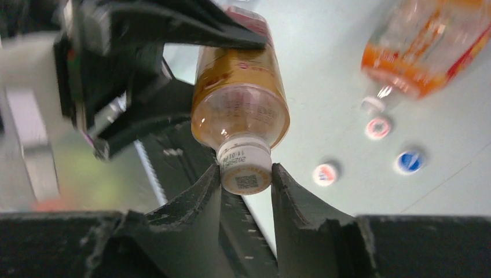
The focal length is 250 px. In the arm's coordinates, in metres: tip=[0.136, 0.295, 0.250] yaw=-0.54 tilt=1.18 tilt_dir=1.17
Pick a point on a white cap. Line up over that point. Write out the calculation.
White cap: pixel (245, 169)
Where the gripper would land: (246, 169)
Error right in the picture ~ 0.007 m
Error up in the picture ~ -0.004 m
Picture right, in the arm's axes = (cos(yaw), sin(yaw)) = (cos(-0.54), sin(-0.54)) = (0.858, -0.514)
Picture up, in the arm's axes = (-sin(yaw), cos(yaw)) = (0.514, 0.858)
Move = error right * picture right + error up * picture up = 0.007 * (0.858, -0.514) + (-0.004) * (0.514, 0.858) = (0.004, -0.007) m
Target = tip + move = (0.136, 0.295) + (0.004, -0.007) = (0.140, 0.288) m
Length of the move = sqrt(0.004**2 + (-0.007)**2) = 0.008 m
Lined up before moving (within 0.02 m)? 0.008 < 0.02, so yes
